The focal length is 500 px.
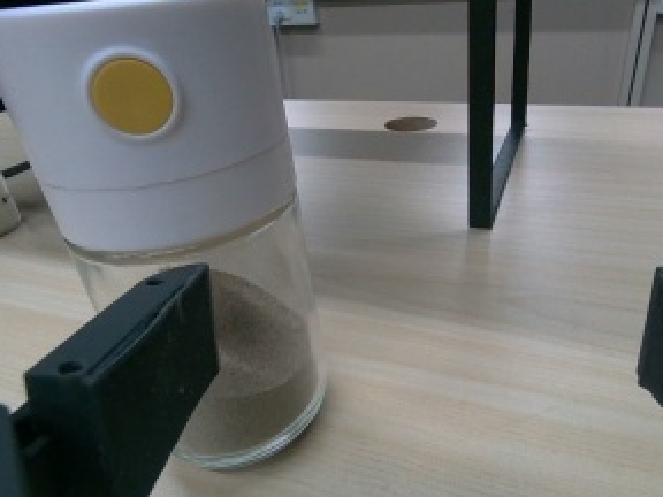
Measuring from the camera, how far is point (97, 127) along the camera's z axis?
12.6 centimetres

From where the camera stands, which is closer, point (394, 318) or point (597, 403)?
point (597, 403)

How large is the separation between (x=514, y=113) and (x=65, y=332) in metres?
0.459

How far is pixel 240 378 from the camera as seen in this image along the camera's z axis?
170 mm

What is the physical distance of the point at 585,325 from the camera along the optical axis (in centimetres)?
24.4

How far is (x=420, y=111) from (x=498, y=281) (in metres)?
0.394

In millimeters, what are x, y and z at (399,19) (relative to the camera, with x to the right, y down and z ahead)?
(204, -681, 1477)

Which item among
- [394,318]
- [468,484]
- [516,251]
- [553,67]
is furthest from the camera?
[553,67]

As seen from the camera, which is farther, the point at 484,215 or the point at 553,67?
the point at 553,67

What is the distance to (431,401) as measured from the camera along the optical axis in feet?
0.702

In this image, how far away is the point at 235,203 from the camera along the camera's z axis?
0.472 feet

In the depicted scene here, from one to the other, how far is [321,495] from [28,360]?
17.8 centimetres

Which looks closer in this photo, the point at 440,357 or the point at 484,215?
the point at 440,357

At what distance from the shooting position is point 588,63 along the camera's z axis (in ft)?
4.360

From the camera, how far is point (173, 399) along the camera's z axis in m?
0.082

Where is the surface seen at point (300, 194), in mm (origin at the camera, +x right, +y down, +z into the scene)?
(-25, -46, 431)

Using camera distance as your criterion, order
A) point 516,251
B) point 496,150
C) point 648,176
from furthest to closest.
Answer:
point 496,150 → point 648,176 → point 516,251

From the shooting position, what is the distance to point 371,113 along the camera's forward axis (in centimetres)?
64.1

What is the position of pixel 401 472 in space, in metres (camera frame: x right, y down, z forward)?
(0.027, 0.084, 0.185)

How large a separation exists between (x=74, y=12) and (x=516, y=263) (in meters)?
0.261

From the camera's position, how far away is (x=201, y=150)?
5.27 inches

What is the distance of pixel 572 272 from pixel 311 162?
28.5 cm

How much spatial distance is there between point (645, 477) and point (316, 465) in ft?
0.398
